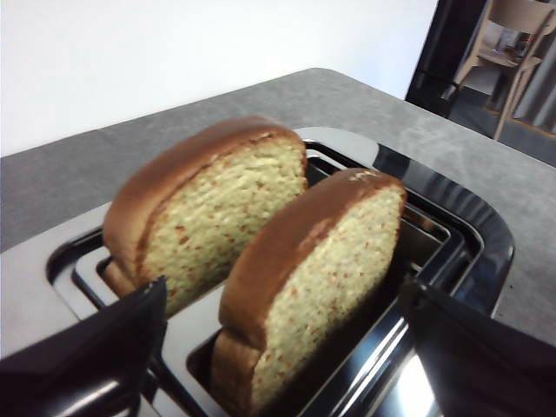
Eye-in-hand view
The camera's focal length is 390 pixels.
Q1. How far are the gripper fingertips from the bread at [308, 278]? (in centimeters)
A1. 1.1

